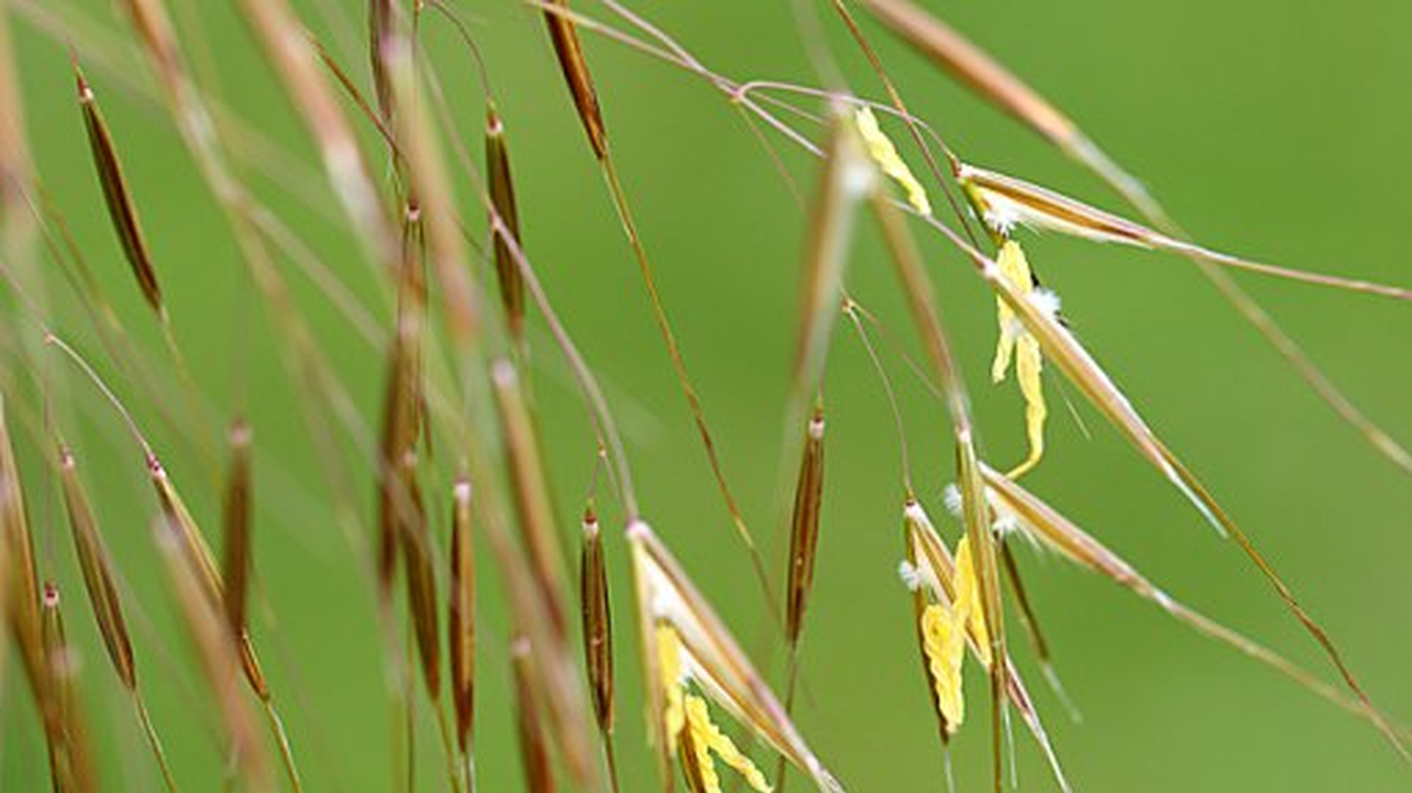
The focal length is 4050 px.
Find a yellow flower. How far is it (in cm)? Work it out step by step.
Position in the image: (1021, 349)
Endpoints: (1012, 239), (1032, 468)
Size in the image = √((1032 − 1012)² + (468 − 239)²) = 230 px
Real size ≈ 1.5 cm
Depth = focal length × real size / size in the image = 4050 × 1.5 / 230 = 26.4 cm
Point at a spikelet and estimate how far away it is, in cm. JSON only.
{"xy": [703, 686], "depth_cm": 26.8}
